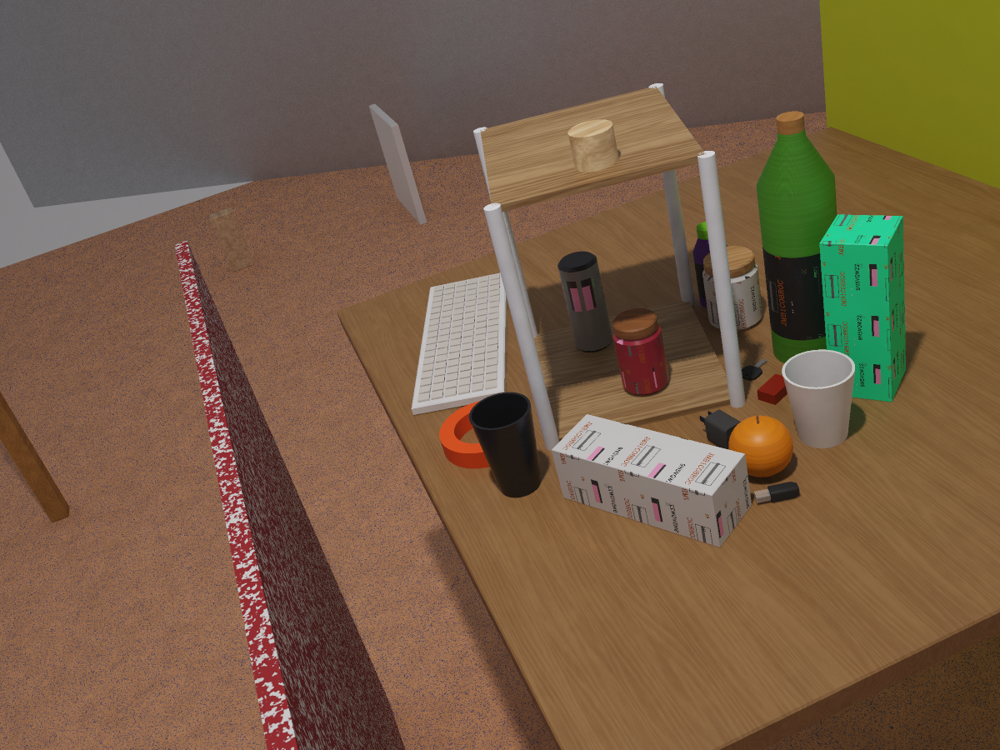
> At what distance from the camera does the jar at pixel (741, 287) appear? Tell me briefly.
About 131 cm from the camera.
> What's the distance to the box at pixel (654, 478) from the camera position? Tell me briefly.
Somewhere near 102 cm.
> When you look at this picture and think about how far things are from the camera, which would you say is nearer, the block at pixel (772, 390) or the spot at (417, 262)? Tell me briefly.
The block at pixel (772, 390) is closer.
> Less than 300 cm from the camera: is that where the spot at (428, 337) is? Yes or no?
Yes.
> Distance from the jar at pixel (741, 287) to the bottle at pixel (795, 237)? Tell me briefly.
Straight line: 17 cm.
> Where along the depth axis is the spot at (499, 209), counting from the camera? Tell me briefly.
Maybe 106 cm.
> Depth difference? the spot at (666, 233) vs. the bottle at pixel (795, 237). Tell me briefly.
Approximately 50 cm.
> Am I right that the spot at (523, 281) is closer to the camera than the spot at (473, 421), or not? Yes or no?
No.
